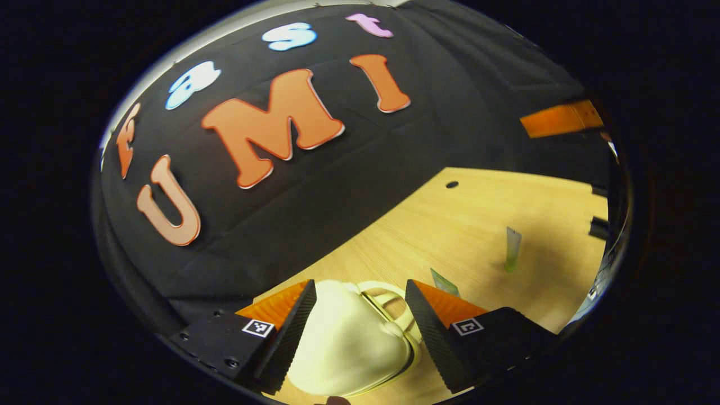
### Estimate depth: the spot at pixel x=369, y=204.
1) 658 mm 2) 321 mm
1

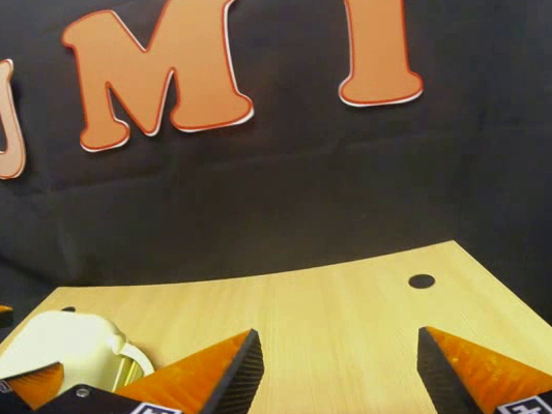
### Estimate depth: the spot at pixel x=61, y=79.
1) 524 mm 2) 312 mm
1

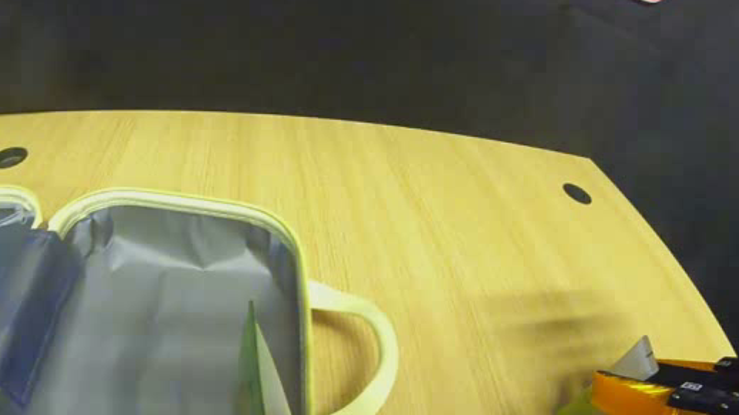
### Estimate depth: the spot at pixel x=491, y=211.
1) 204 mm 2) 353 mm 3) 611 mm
3

